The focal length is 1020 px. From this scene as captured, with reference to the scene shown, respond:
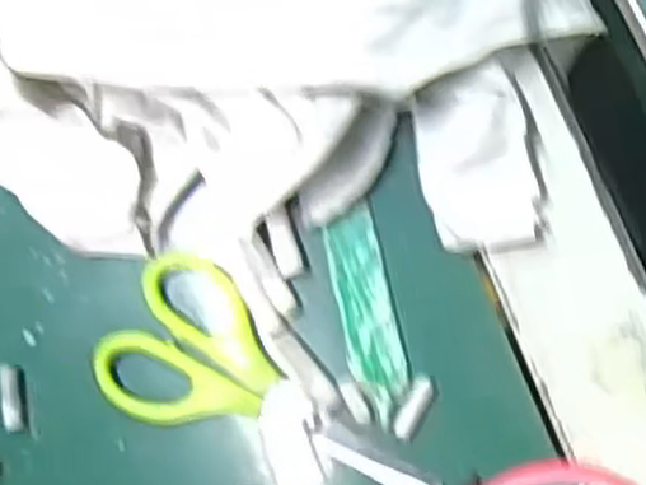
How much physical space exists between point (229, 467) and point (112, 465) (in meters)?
0.043

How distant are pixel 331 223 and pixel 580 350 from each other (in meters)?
0.099

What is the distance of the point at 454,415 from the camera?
0.355 meters

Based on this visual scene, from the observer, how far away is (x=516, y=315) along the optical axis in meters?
0.352

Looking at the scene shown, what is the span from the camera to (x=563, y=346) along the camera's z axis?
34.6 cm

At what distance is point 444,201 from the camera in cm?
35.2

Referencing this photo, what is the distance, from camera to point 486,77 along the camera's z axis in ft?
1.144

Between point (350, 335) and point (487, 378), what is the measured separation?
0.051m

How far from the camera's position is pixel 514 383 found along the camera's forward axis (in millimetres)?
353

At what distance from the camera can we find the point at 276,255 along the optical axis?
371mm

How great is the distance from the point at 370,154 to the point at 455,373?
84 mm

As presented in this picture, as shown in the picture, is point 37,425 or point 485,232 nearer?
point 485,232

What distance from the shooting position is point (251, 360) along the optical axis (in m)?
0.372

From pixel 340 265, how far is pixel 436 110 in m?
0.065

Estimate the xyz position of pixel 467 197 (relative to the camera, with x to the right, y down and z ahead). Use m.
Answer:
(0.050, -0.015, 0.348)

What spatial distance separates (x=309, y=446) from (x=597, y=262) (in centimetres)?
12.0

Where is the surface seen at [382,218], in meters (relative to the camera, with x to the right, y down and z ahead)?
(0.022, -0.009, 0.367)

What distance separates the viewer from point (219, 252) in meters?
0.375

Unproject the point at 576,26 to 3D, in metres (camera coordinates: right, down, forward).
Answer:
(0.095, -0.081, 0.372)
